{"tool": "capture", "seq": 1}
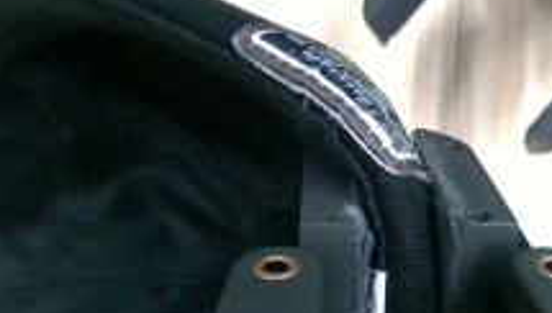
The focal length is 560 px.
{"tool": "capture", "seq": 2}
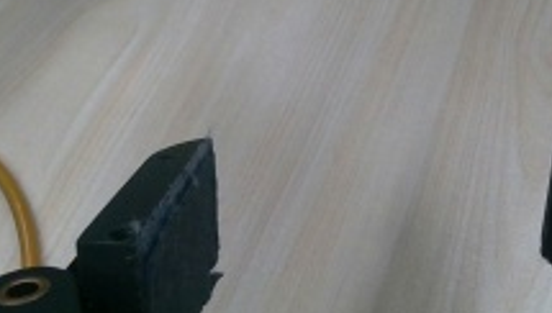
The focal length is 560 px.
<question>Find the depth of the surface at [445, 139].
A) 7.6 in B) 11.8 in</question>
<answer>A</answer>
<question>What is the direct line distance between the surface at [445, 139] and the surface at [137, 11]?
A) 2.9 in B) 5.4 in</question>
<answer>B</answer>
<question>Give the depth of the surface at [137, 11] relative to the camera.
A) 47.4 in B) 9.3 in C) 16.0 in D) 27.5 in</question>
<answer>B</answer>
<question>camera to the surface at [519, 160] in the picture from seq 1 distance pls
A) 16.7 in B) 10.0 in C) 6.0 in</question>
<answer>B</answer>
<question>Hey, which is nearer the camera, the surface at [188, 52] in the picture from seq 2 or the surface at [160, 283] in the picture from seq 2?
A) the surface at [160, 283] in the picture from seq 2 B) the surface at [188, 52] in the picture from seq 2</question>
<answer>A</answer>
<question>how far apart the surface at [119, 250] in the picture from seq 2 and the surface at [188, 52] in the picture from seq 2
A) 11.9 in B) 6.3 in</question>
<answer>B</answer>
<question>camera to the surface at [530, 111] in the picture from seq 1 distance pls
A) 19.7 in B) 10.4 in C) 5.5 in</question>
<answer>B</answer>
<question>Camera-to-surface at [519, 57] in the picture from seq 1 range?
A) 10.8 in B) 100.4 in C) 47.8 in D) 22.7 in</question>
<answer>A</answer>
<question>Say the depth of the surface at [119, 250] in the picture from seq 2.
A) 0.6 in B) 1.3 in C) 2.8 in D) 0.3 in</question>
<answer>C</answer>
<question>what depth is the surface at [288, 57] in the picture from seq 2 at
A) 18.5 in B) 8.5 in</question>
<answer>B</answer>
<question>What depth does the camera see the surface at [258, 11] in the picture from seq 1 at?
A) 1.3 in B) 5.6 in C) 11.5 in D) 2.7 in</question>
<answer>C</answer>
